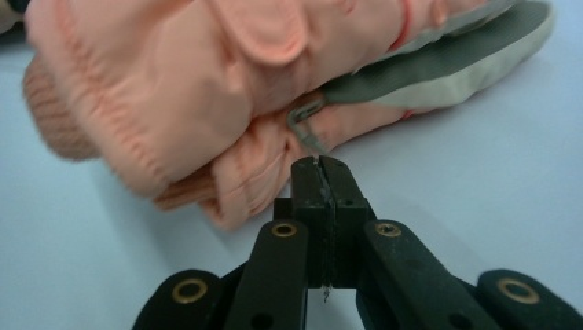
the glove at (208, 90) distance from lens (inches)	4.0
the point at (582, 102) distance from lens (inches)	5.8
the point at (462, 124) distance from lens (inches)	6.1
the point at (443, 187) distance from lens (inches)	5.5
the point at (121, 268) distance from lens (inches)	5.6
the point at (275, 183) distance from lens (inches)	5.4
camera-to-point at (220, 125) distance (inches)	4.3
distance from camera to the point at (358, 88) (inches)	5.7
